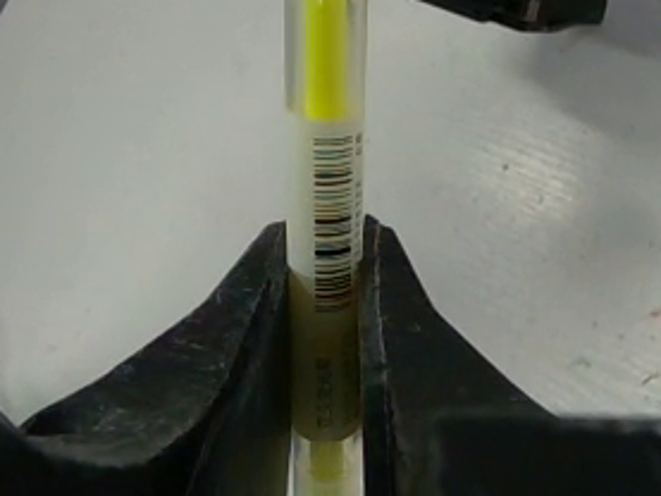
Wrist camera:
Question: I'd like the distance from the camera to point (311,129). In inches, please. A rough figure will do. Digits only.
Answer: 5

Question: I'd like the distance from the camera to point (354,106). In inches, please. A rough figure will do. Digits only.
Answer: 5

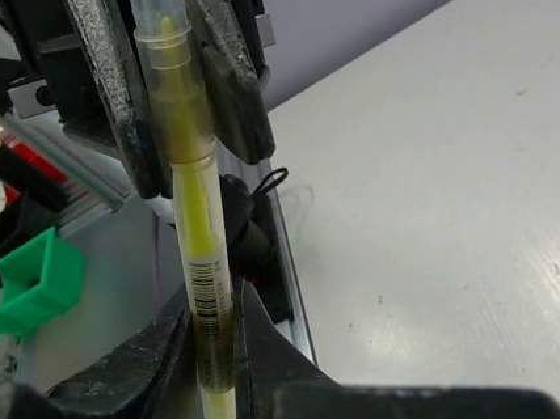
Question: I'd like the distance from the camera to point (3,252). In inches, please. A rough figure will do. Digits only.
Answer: 34

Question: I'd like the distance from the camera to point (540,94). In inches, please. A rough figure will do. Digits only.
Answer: 23

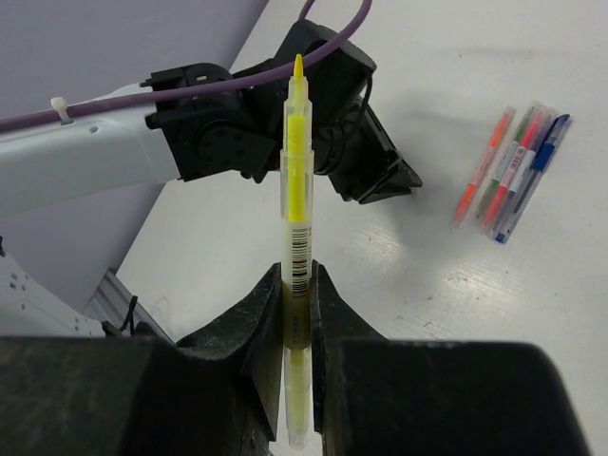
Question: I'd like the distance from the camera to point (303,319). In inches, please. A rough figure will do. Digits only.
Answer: 3

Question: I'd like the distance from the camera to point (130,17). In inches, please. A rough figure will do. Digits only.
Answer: 26

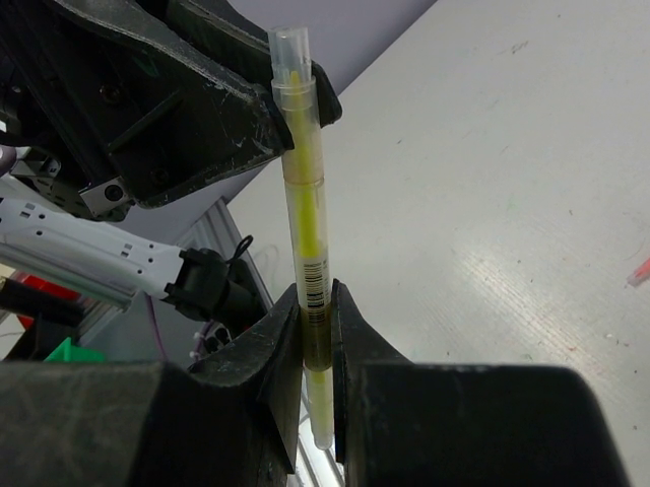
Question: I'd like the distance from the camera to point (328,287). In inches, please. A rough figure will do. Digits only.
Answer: 5

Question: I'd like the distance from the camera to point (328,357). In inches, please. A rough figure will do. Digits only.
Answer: 3

